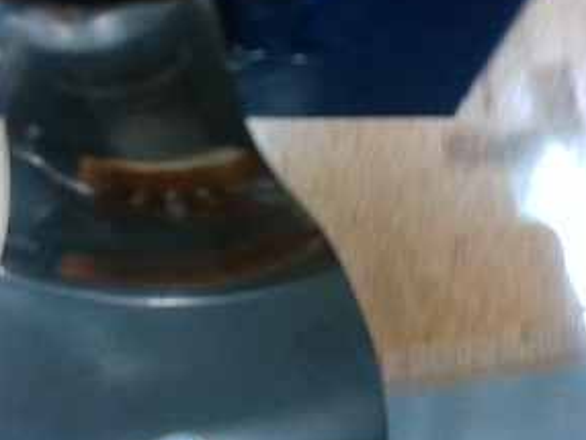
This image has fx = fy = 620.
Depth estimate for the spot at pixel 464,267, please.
211 mm from the camera.
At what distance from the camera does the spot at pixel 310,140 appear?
Approximately 218 mm.
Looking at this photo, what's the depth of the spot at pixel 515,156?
Roughly 210 mm.
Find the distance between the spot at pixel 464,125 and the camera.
212 mm, roughly.
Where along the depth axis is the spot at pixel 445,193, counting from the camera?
It's about 212 mm away.
